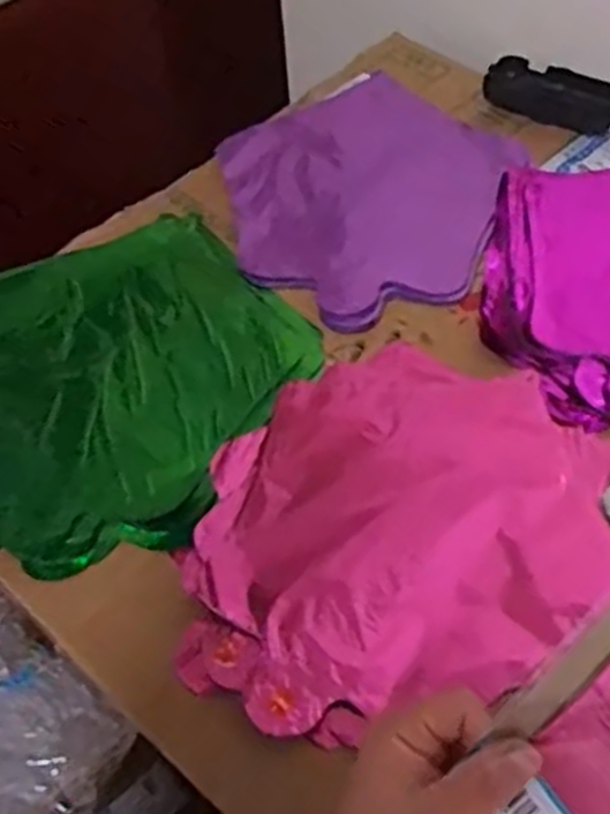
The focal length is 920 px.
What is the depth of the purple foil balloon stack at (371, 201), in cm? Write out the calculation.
Opposite edges: (221, 143), (475, 276)
Physical size ≈ 22.0 cm
Apparent size = √((475 - 221)² + (276 - 143)²) = 287 px
Distance = focal length · physical size / apparent size = 920 · 22.0 / 287 = 70.5 cm
